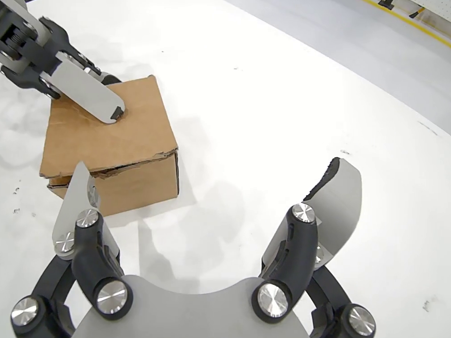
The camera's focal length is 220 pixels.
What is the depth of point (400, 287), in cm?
18.2
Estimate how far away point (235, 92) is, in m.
0.292
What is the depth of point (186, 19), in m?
0.376
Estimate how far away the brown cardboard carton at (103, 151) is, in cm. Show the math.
True size ~ 8.6 cm
Edge pixels: (41, 166), (173, 135)
Size in pixels = sqrt((173 - 41)**2 + (166 - 135)**2) = 136 px
Distance from the camera = focal length * true size / size in pixels = 220 * 8.6 / 136 = 13.9 cm
